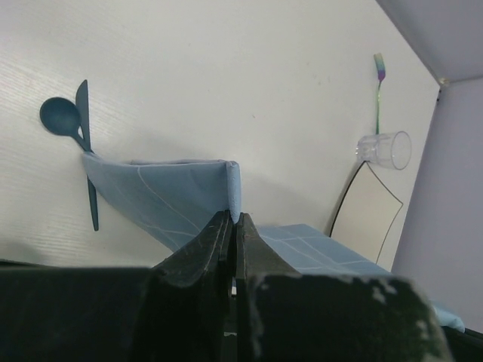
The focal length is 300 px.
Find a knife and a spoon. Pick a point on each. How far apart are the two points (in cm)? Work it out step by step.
Knife: at (83, 92), depth ≈ 35.9 cm
Spoon: at (59, 113), depth ≈ 34.0 cm
Offset across the image ≈ 3.5 cm
Depth offset = 35.9 − 34.0 = 1.9 cm
Total distance = √(offset across the image² + depth offset²) = √(3.5² + 1.9²) = 4.0 cm
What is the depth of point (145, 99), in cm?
40.2
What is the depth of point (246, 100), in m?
0.495
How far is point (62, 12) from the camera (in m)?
0.340
